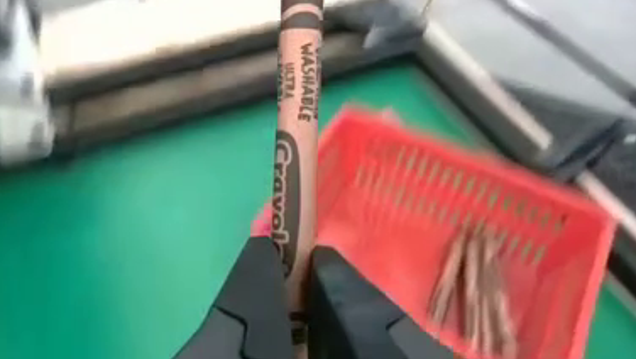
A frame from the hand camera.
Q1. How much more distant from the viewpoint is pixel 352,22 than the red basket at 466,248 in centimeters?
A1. 13.0 centimetres

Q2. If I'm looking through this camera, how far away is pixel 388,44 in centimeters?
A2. 44.7 centimetres

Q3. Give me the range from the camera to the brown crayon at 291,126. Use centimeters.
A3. 10.2 centimetres

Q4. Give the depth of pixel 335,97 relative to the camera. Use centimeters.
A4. 42.3 centimetres

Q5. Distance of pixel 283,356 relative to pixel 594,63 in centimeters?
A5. 207.0 centimetres

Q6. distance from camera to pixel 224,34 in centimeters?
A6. 45.1 centimetres

